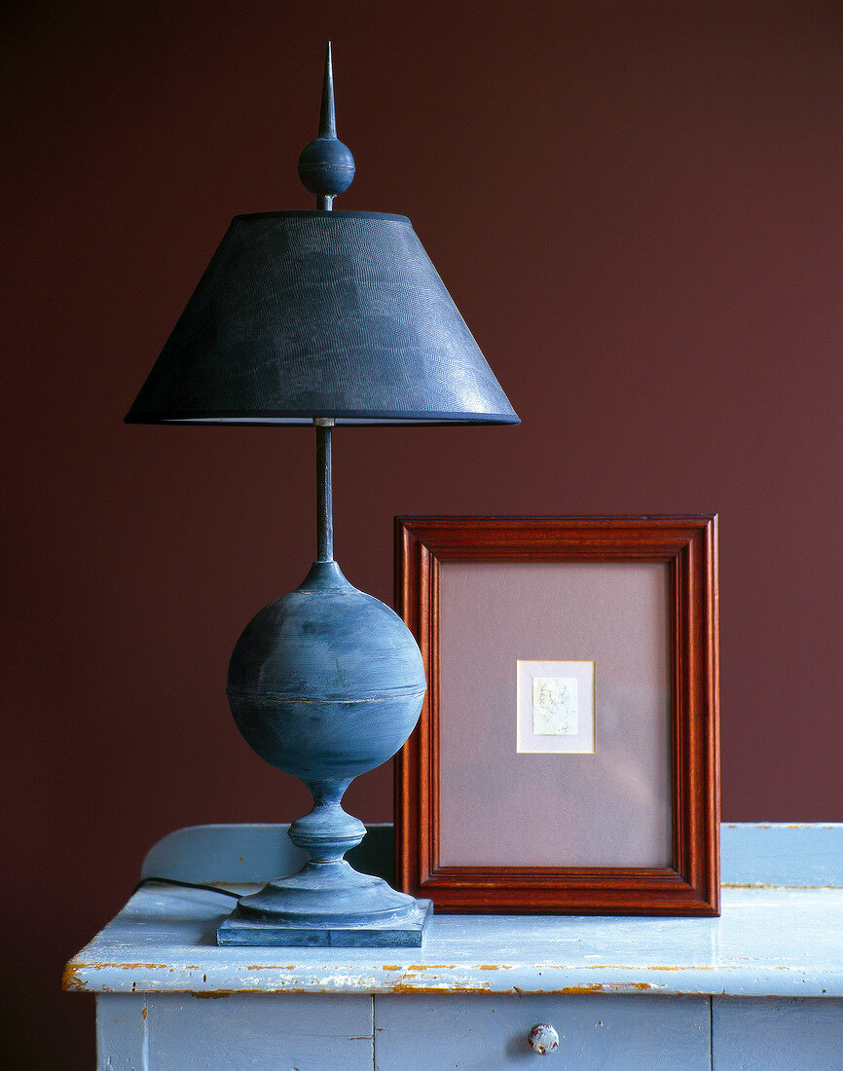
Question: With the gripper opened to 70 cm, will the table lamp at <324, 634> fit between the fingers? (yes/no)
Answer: yes

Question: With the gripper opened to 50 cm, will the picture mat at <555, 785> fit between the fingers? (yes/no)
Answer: yes

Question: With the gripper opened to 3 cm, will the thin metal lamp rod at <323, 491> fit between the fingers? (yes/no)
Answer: yes

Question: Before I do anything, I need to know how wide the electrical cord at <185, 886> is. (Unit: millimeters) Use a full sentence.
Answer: To fit around the electrical cord at <185, 886>, the fingers should spread 6 mm.

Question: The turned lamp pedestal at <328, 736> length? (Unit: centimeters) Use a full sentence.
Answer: In real life, the turned lamp pedestal at <328, 736> is about 43.1 cm long.

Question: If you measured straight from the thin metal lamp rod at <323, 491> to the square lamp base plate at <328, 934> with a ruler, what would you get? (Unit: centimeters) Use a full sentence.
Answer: The actual distance between the thin metal lamp rod at <323, 491> and the square lamp base plate at <328, 934> is close to 37.4 cm.

